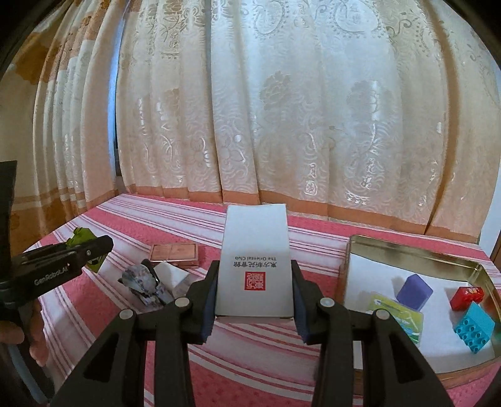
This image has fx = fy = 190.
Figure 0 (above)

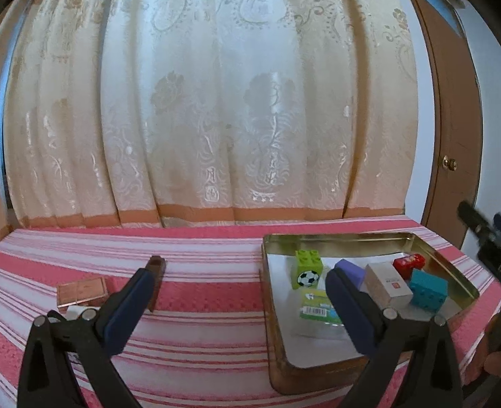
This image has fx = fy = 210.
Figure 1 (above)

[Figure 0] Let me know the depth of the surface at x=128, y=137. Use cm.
45.9 cm.

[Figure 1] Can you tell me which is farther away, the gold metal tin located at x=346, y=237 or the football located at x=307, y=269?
The gold metal tin.

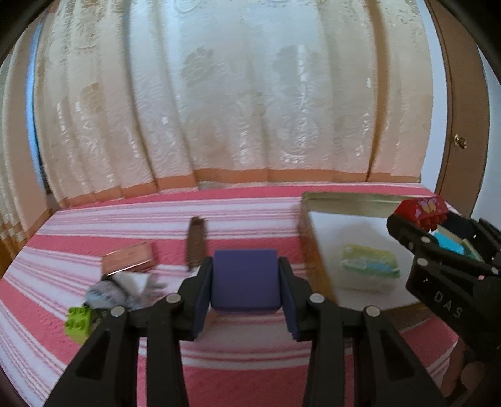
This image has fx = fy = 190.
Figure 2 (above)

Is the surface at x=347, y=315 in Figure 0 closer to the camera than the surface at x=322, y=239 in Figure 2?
Yes.

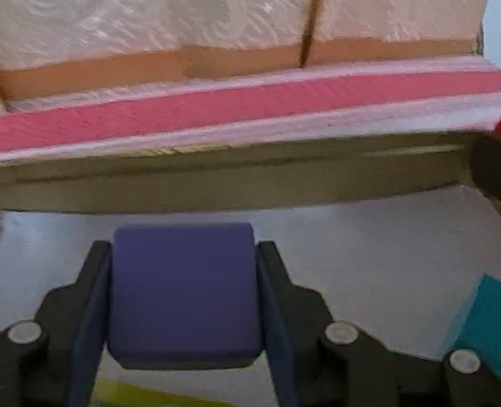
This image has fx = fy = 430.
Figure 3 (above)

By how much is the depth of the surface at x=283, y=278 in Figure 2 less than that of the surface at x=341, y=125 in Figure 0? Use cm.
22.2 cm.

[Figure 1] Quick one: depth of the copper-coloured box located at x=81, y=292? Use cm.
16.7 cm.

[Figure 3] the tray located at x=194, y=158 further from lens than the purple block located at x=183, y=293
Yes.

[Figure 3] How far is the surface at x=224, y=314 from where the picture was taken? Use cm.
10.0 cm.

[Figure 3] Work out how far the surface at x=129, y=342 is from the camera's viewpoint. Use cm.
9.4 cm.

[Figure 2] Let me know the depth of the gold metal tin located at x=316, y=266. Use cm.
16.0 cm.

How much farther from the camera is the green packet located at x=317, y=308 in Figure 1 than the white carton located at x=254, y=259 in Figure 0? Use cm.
6.9 cm.

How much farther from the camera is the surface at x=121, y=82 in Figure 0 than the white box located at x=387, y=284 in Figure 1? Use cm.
18.7 cm.

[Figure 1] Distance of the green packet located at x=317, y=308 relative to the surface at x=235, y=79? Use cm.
37.9 cm.

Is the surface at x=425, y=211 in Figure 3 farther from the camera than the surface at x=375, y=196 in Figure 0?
No.

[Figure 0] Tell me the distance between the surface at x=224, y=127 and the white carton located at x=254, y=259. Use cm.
32.7 cm.

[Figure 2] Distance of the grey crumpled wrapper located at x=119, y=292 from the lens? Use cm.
13.4 cm.

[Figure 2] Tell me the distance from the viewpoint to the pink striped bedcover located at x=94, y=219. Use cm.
32.3 cm.

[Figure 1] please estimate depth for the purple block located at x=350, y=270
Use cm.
21.5 cm.

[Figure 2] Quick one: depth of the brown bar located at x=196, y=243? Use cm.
23.7 cm.

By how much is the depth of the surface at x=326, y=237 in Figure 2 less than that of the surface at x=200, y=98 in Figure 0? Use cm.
10.2 cm.

